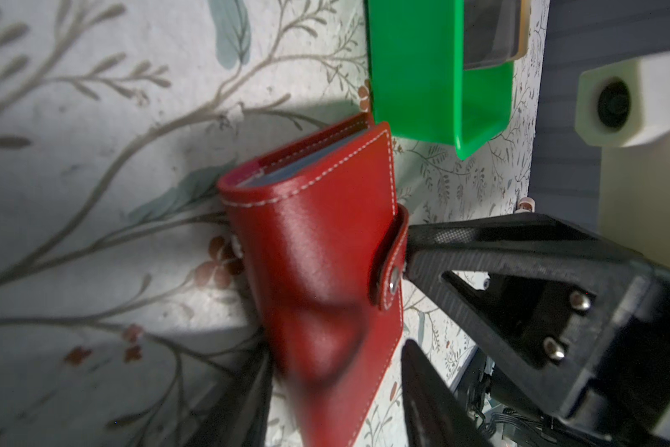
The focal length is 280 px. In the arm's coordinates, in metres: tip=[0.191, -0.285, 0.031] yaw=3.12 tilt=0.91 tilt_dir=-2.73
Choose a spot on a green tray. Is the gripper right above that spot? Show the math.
Green tray: at (411, 53)
Going straight down, the gripper lands at: (332, 359)
Gap right in the image ≈ 0.038 m
Gap up in the image ≈ 0.099 m
Image right, in the arm's axes = (cos(yaw), sin(yaw)) = (cos(3.12), sin(3.12)) = (-1.000, 0.022)
Image up, in the arm's axes = (-sin(yaw), cos(yaw)) = (-0.022, -1.000)
Move = gap right × image right + gap up × image up = 0.038 × (-1.000, 0.022) + 0.099 × (-0.022, -1.000) = (-0.040, -0.098) m
Target = tip + move = (0.191, -0.285) + (-0.040, -0.098) = (0.151, -0.383) m
Distance to move = √((-0.040)² + (-0.098)²) = 0.106 m
Lined up (within 0.02 m)? 0.106 ≥ 0.02, so no
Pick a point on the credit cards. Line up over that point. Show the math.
Credit cards: at (493, 10)
Going straight down, the gripper lands at: (332, 359)
Gap right in the image ≈ 0.066 m
Gap up in the image ≈ 0.116 m
Image right, in the arm's axes = (cos(yaw), sin(yaw)) = (cos(3.12), sin(3.12)) = (-1.000, 0.022)
Image up, in the arm's axes = (-sin(yaw), cos(yaw)) = (-0.022, -1.000)
Move = gap right × image right + gap up × image up = 0.066 × (-1.000, 0.022) + 0.116 × (-0.022, -1.000) = (-0.069, -0.115) m
Target = tip + move = (0.191, -0.285) + (-0.069, -0.115) = (0.122, -0.400) m
Distance to move = √((-0.069)² + (-0.115)²) = 0.134 m
Already lined up (within 0.02 m)? 0.134 ≥ 0.02, so no
